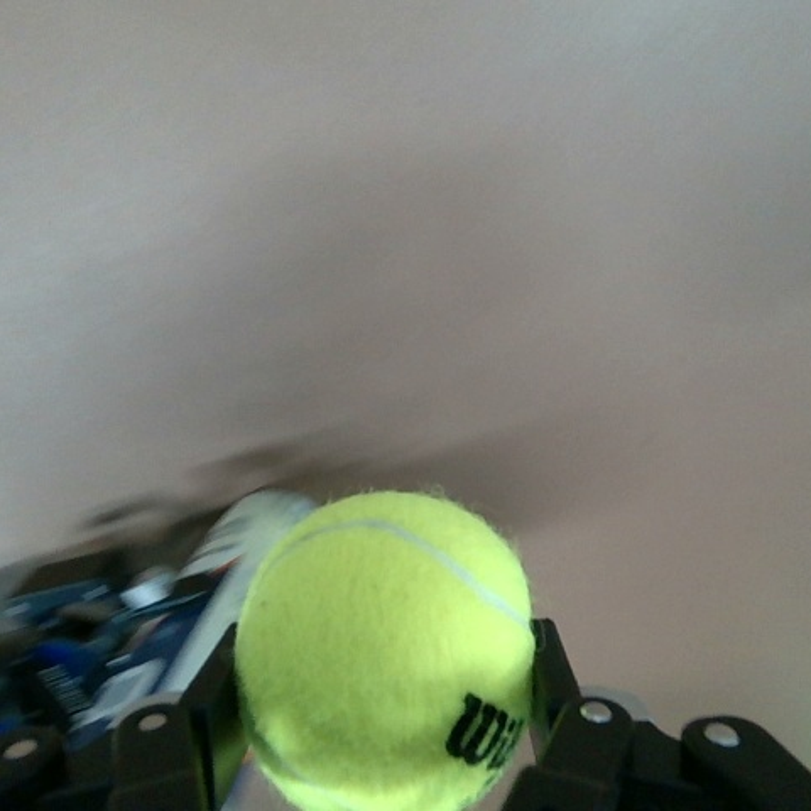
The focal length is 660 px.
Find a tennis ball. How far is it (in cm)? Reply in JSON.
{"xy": [384, 634], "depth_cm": 12.4}
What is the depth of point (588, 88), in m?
0.32
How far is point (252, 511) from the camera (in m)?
0.41
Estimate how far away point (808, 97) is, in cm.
31.6
